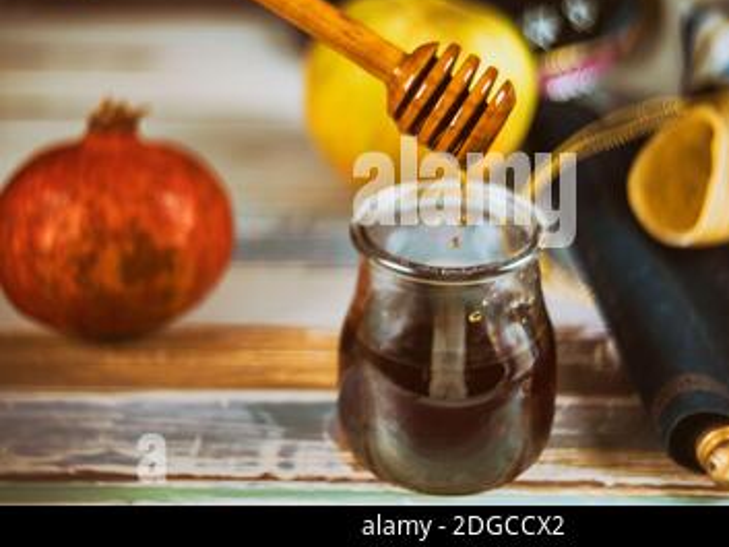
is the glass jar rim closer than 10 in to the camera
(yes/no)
No

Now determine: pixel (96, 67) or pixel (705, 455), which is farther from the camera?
Pixel (96, 67)

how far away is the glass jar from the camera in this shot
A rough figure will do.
22 in

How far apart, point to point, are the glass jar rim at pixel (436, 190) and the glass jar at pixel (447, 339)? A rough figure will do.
2 in

